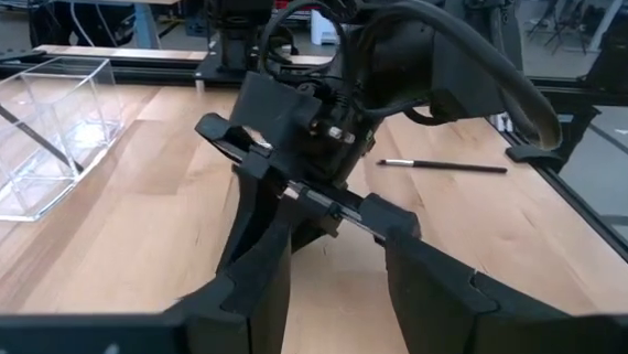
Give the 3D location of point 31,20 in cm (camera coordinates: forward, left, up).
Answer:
(151.8, 122.2, 67.6)

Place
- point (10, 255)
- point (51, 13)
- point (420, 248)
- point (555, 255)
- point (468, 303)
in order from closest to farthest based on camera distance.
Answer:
point (468, 303) < point (420, 248) < point (10, 255) < point (555, 255) < point (51, 13)

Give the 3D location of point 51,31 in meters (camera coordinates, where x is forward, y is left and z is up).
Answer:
(1.585, 1.186, 0.656)

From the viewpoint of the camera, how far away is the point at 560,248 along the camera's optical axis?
0.997ft

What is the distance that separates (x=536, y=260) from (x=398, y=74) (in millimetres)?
203

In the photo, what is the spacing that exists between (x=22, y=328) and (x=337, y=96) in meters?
0.193

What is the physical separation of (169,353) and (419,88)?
192mm

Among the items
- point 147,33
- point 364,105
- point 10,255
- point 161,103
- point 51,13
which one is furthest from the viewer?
point 147,33

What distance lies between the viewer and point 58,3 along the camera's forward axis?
1613 millimetres

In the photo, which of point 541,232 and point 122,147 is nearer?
point 541,232

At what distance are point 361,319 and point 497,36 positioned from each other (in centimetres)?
18.2

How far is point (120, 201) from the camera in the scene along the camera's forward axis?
315 mm

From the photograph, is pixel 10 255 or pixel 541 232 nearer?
pixel 10 255

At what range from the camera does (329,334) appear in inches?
8.83

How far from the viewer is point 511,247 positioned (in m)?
0.301

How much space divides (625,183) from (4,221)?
251.9cm

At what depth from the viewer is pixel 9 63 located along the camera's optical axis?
53.2 centimetres

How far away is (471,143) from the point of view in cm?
44.9

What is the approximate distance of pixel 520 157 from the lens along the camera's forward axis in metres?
0.416

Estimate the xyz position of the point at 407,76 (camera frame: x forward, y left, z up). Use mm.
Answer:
(199, -51, 55)

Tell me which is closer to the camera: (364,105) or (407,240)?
(407,240)

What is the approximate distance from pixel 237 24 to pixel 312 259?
1.231 feet

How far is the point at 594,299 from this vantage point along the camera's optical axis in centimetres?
26.2
